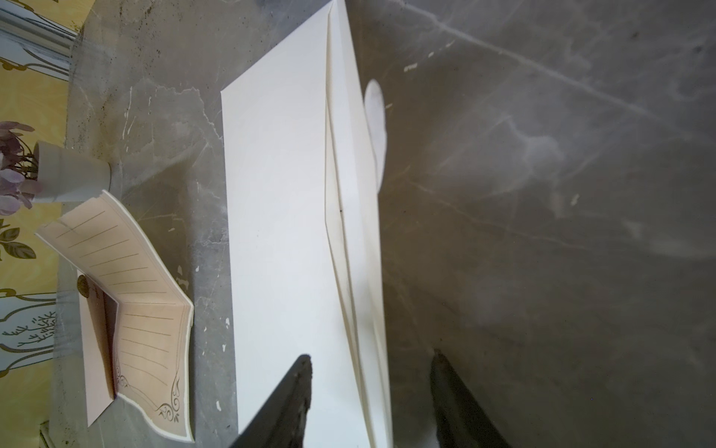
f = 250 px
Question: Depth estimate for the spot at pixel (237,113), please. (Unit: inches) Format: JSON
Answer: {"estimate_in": 7.3}

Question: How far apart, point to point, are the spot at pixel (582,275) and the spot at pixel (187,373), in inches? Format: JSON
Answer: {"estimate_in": 10.0}

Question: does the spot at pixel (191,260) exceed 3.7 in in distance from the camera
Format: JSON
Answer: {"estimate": true}

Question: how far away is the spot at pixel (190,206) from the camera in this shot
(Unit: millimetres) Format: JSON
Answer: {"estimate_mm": 214}

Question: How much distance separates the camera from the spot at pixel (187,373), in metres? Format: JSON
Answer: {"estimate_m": 0.195}

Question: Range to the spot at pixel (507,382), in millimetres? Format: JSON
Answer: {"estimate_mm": 87}

